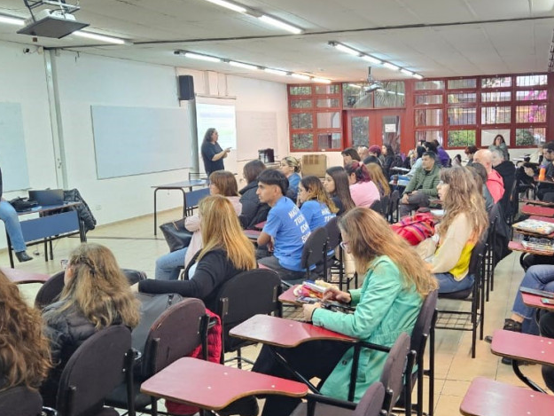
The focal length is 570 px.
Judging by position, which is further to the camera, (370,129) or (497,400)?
(370,129)

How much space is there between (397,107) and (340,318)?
13.9 meters

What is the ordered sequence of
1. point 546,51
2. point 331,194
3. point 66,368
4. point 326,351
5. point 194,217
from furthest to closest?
1. point 546,51
2. point 331,194
3. point 194,217
4. point 326,351
5. point 66,368

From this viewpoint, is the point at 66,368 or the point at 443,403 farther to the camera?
the point at 443,403

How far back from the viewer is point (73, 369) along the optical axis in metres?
2.18

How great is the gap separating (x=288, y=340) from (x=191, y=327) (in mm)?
526

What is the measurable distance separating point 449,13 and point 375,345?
5.43 meters

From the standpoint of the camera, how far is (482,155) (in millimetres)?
6578

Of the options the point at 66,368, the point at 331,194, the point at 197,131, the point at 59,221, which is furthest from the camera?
the point at 197,131

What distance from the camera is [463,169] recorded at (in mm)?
4147

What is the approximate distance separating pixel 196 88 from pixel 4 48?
4.48 meters

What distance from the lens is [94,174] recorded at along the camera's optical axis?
10022 millimetres

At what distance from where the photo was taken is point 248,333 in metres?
2.58

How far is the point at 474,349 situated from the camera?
153 inches

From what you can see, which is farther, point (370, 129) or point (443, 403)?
point (370, 129)

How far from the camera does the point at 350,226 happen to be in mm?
2693

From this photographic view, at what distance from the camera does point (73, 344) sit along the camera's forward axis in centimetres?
246

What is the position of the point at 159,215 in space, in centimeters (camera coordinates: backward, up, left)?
(-1132, -14, 222)

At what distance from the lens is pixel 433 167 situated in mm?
7436

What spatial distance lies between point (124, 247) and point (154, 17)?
10.3 ft

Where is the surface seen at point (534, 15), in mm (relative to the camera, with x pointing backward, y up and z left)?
(-6752, 2390, -3181)

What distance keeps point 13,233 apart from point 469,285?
17.4 feet

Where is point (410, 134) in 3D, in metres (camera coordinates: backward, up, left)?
(-15.49, 2.04, -3.72)
